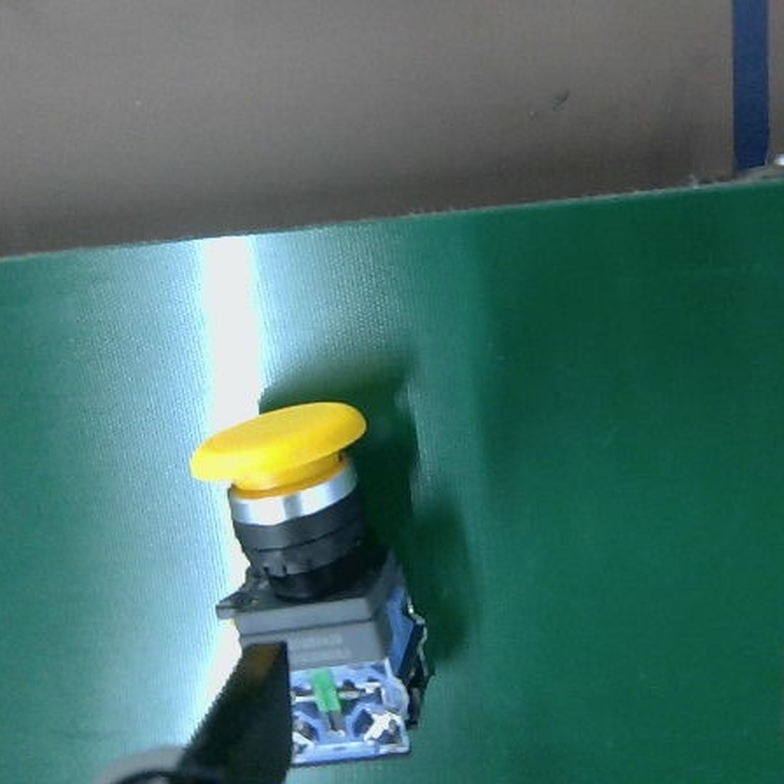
In this picture, how far from the camera is the yellow button at (284,450)? Tell me briefly.
Answer:
The yellow button at (284,450) is at a depth of 17.5cm.
Determine the length of the yellow button at (284,450). Tell me briefly.
Answer:
Lengthwise, the yellow button at (284,450) comes in at around 3.8cm.
